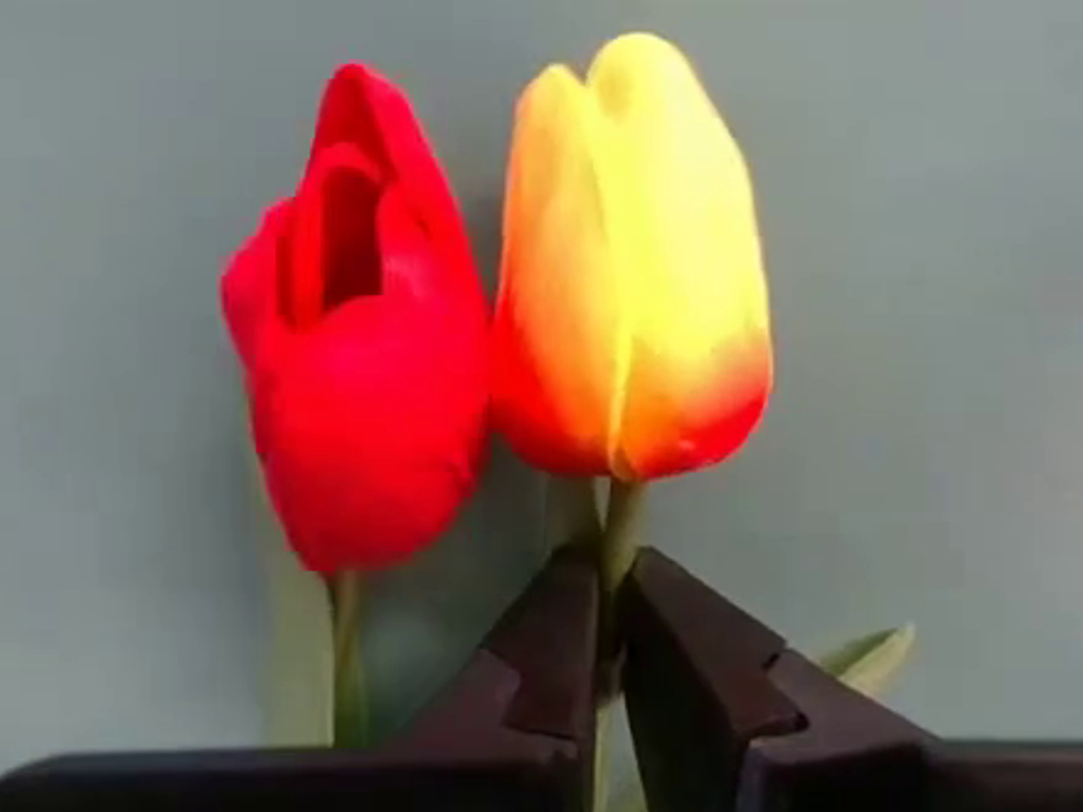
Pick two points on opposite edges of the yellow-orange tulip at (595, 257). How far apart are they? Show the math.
Real size ≈ 2.6 cm
Opposite edges: (503, 257), (761, 257)
Apparent size = 761 − 503 = 258 px
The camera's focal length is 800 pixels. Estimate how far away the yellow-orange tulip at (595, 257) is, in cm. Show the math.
Distance = focal length × real size / apparent size = 800 × 2.6 / 258 = 8.1 cm
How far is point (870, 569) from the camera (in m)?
0.122
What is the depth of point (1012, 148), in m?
0.103
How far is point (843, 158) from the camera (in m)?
0.102
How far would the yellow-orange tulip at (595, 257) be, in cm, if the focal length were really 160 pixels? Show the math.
Distance = focal length × real size / apparent size = 160 × 2.6 / 258 = 1.6 cm
